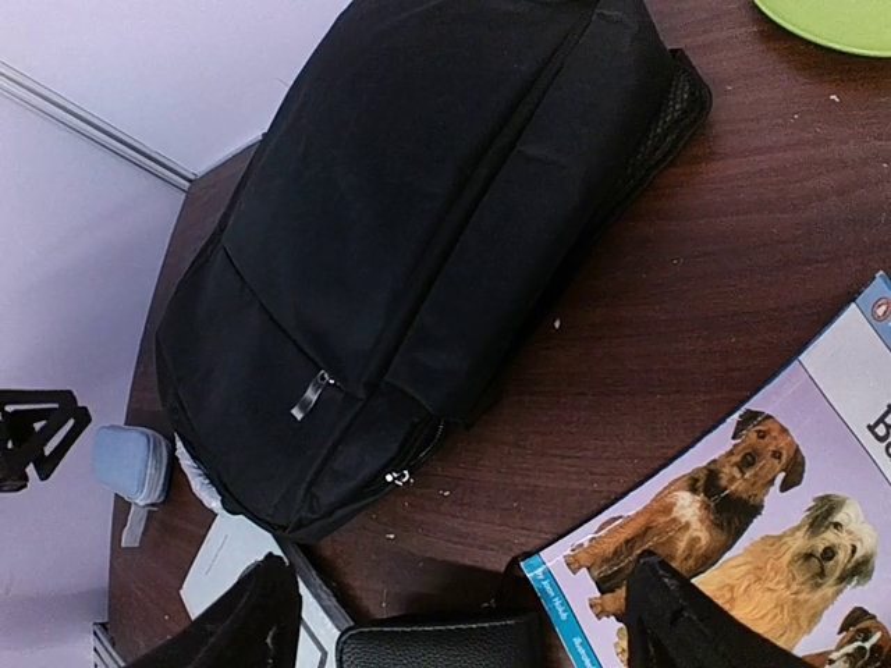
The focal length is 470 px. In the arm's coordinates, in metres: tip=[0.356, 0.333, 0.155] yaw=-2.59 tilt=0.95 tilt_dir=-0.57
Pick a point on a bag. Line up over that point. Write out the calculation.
Bag: pixel (447, 159)
Going straight down, the gripper lands at: (613, 543)
Offset right in the picture ≈ -0.038 m
Offset up in the picture ≈ 0.185 m
Picture right, in the arm's axes = (cos(yaw), sin(yaw)) = (cos(-2.59), sin(-2.59)) = (-0.852, -0.524)
Picture up, in the arm's axes = (-sin(yaw), cos(yaw)) = (0.524, -0.852)
Move = offset right × picture right + offset up × picture up = -0.038 × (-0.852, -0.524) + 0.185 × (0.524, -0.852) = (0.129, -0.138) m
Target = tip + move = (0.356, 0.333) + (0.129, -0.138) = (0.485, 0.195) m
Distance to move = √(0.129² + (-0.138)²) = 0.189 m
Lined up to begin with (within 0.02 m)? 0.189 ≥ 0.02, so no
